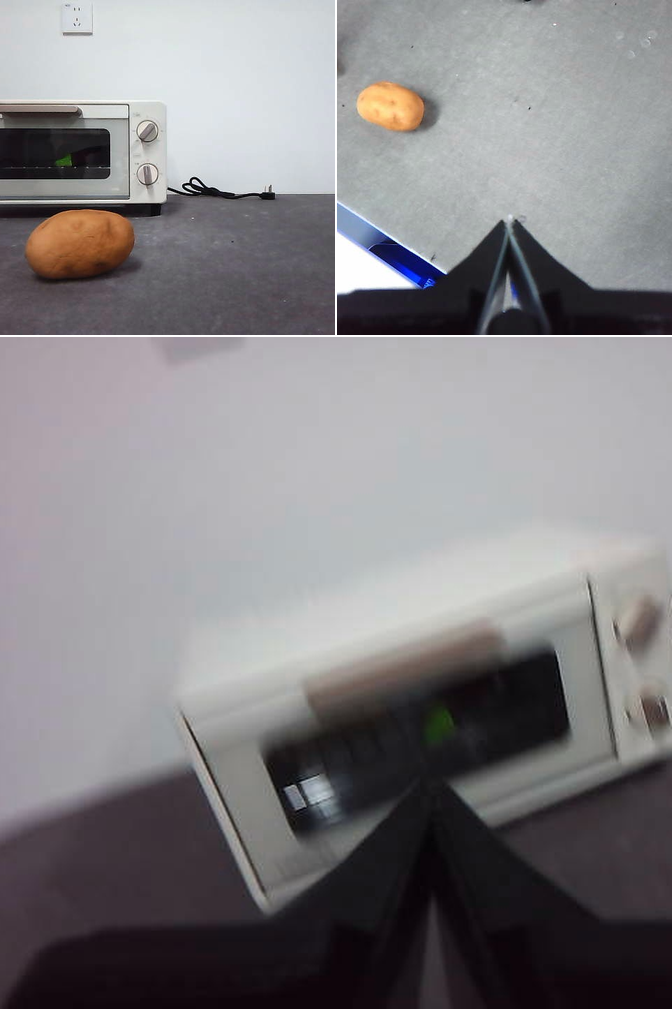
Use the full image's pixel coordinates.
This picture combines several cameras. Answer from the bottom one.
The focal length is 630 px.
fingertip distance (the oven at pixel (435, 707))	34 centimetres
